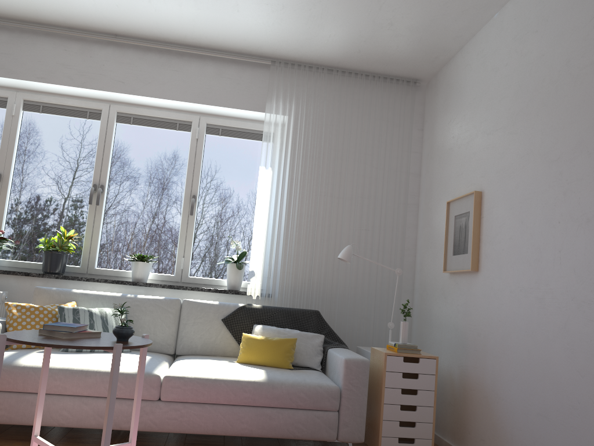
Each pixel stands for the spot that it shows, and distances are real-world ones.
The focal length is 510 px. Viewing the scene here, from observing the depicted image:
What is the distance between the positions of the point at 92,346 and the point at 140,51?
3.00 m

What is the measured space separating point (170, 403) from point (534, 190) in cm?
234

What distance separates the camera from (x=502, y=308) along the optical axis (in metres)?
2.98

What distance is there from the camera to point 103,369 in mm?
2922

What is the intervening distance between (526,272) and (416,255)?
165 cm

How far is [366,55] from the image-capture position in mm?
4160

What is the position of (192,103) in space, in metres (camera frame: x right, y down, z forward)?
(-0.87, -1.07, 4.28)

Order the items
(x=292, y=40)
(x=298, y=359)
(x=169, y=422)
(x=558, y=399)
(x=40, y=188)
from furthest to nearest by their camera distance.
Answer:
(x=40, y=188) > (x=292, y=40) > (x=298, y=359) > (x=169, y=422) > (x=558, y=399)

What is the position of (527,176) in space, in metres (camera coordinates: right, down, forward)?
(1.28, -0.31, 2.86)

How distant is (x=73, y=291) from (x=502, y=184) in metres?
2.99

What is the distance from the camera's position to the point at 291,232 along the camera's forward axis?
13.8ft

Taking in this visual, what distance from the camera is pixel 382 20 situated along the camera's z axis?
362cm

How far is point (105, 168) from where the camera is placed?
4334mm

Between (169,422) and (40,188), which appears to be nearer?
(169,422)

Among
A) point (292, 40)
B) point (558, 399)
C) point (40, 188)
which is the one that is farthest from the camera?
point (40, 188)

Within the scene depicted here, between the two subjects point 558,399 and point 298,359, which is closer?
point 558,399

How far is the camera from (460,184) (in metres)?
3.69

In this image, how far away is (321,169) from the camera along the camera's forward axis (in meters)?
4.32

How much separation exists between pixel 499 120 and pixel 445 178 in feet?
2.64

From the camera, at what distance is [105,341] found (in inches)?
87.2

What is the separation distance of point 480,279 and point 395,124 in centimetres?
173

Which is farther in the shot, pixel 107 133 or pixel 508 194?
pixel 107 133

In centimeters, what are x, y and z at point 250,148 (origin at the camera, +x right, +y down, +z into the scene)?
(-41, -74, 457)
